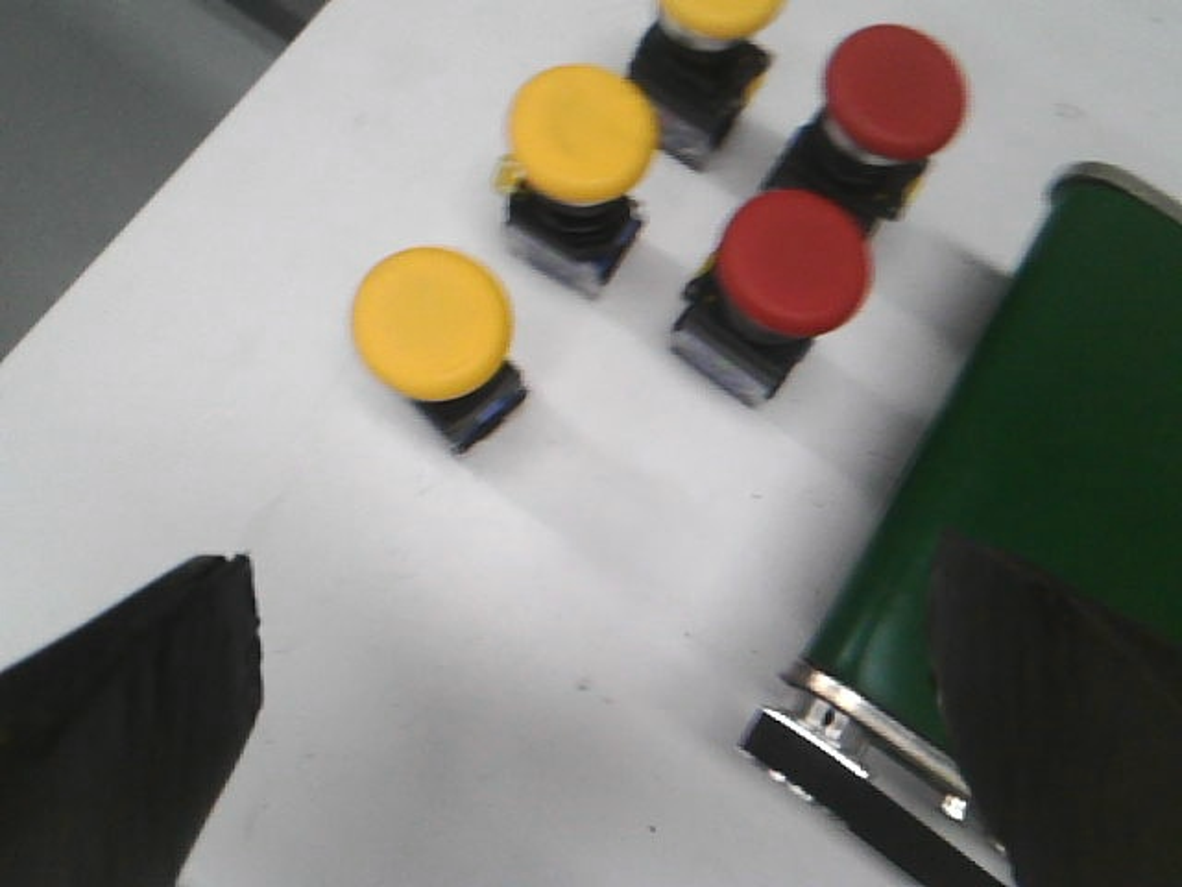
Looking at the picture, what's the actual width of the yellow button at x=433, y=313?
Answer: roughly 3.7 centimetres
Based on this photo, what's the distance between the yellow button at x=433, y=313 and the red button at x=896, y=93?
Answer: roughly 13.2 centimetres
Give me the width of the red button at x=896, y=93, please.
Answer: roughly 3.7 centimetres
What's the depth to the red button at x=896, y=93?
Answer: roughly 23.5 centimetres
